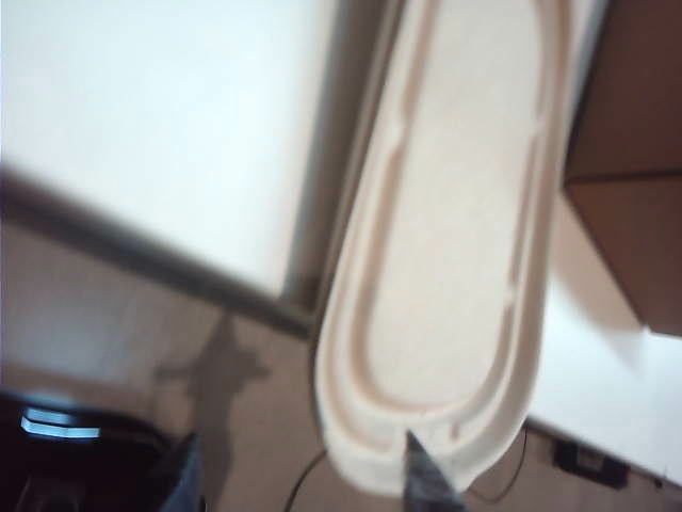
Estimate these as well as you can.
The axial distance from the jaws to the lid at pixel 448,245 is 8.3 cm.
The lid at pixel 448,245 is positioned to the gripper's right.
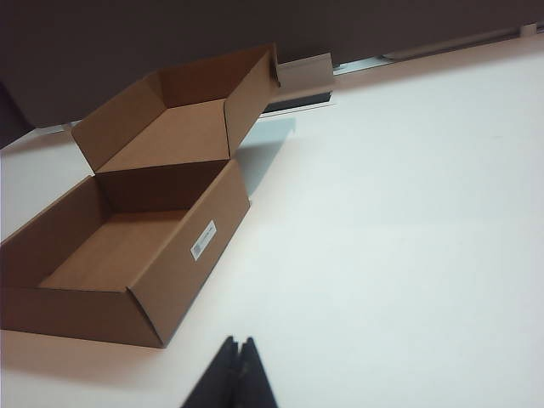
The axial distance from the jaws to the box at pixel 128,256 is 24.8 cm.
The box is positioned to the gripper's left.
